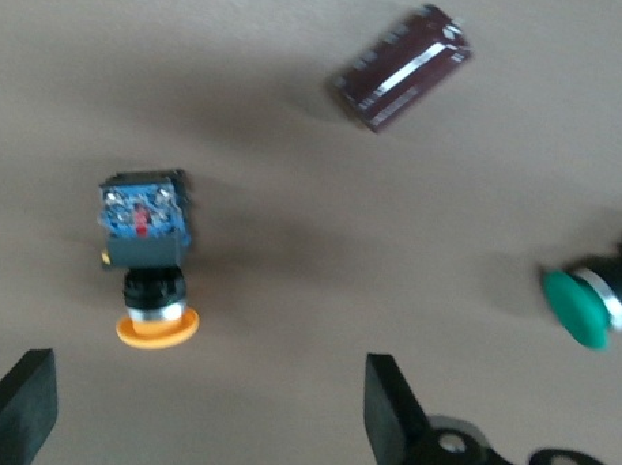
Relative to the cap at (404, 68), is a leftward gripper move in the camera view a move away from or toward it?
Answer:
Away from.
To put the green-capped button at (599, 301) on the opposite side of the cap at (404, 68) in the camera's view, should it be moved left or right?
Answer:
Left.
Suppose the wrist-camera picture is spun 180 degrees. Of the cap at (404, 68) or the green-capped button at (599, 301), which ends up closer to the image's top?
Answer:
The green-capped button.
